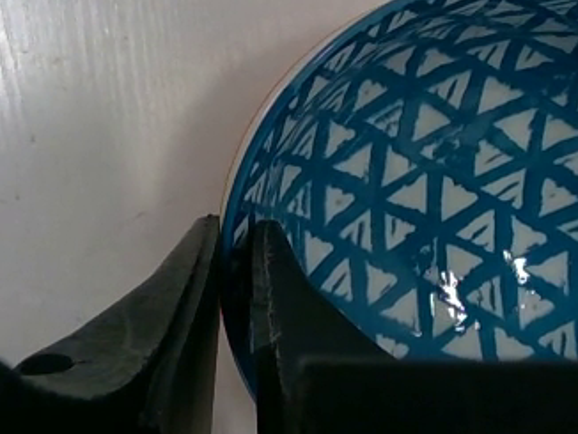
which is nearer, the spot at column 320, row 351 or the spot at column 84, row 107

The closer one is the spot at column 320, row 351.

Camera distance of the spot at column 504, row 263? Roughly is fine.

I'd say 20 cm.

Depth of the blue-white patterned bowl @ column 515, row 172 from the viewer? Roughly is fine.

About 20 cm.

